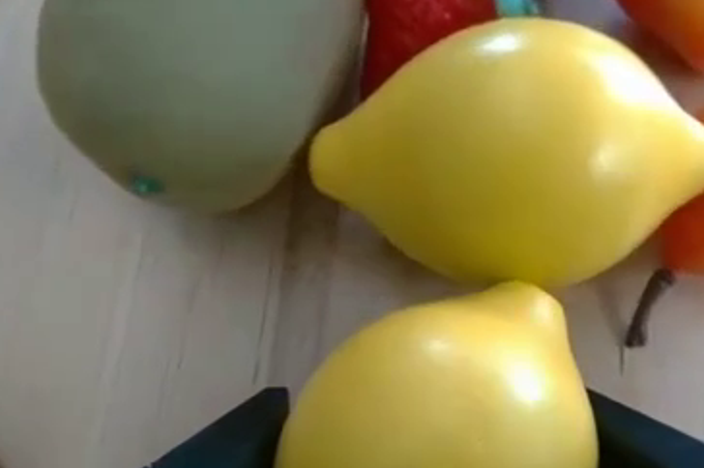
With x increasing rightward in the image, would sorting the list [the pale green fruit seen at <198, 68>, the yellow lemon seen at <434, 459>] by ascending x leave it unchanged?
Answer: yes
Someone told to hand over the right one of the yellow lemon seen at <434, 459> and the pale green fruit seen at <198, 68>, as seen in this photo, gives the yellow lemon seen at <434, 459>. Was that wrong?
Answer: no
